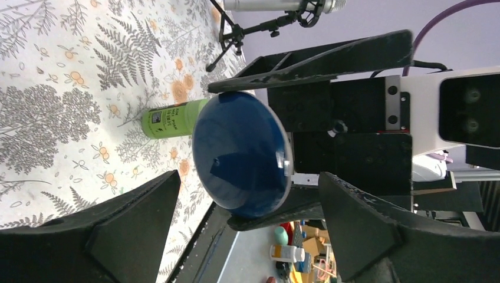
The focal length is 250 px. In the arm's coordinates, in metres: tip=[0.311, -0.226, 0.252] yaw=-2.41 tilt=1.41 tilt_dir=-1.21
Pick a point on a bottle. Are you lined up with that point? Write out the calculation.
Bottle: at (169, 122)
Going straight down, the gripper lands at: (22, 192)
Offset right in the picture ~ 0.129 m
Offset up in the picture ~ 0.111 m
Picture right, in the arm's axes = (cos(yaw), sin(yaw)) = (cos(-2.41), sin(-2.41)) = (-0.744, -0.668)
Picture up, in the arm's axes = (-sin(yaw), cos(yaw)) = (0.668, -0.744)
Move = offset right * picture right + offset up * picture up = 0.129 * (-0.744, -0.668) + 0.111 * (0.668, -0.744) = (-0.022, -0.169) m
New position = tip + move = (0.311, -0.226) + (-0.022, -0.169) = (0.289, -0.395) m
Length of the move = sqrt((-0.022)**2 + (-0.169)**2) = 0.170 m
Lined up (within 0.02 m)? 0.170 >= 0.02, so no
